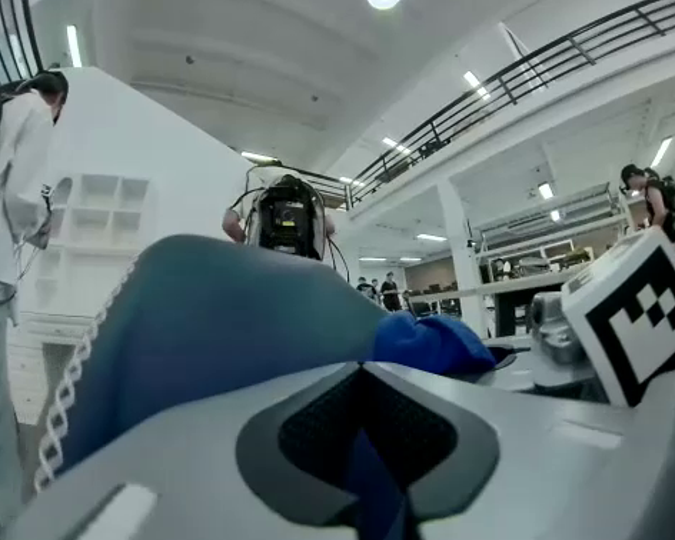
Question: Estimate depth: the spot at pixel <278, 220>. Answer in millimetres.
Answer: 928 millimetres

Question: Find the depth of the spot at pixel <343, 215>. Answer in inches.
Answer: 181.9 inches

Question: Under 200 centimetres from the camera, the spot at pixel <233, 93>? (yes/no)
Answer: no

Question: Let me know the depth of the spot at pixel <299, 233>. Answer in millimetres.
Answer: 974 millimetres

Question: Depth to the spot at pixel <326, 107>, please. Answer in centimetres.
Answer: 488.3 centimetres

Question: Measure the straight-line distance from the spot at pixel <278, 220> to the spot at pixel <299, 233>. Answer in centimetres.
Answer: 11.1 centimetres

